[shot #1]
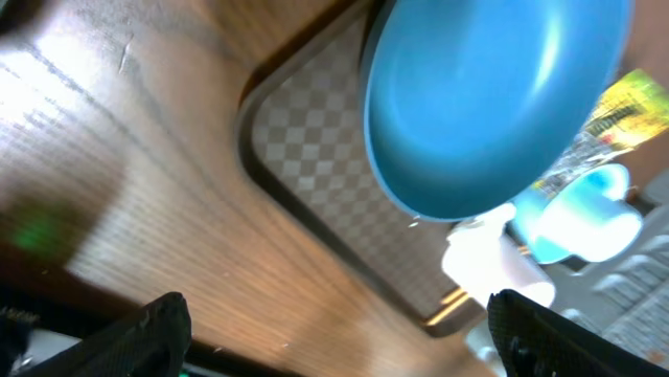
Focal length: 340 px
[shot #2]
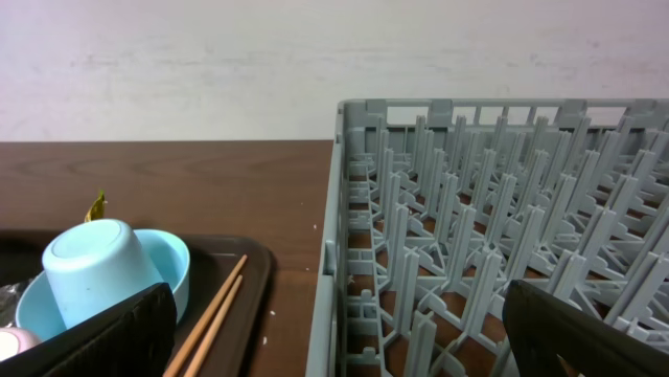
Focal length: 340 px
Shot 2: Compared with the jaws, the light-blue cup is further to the left in the image.
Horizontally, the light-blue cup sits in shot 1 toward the right.
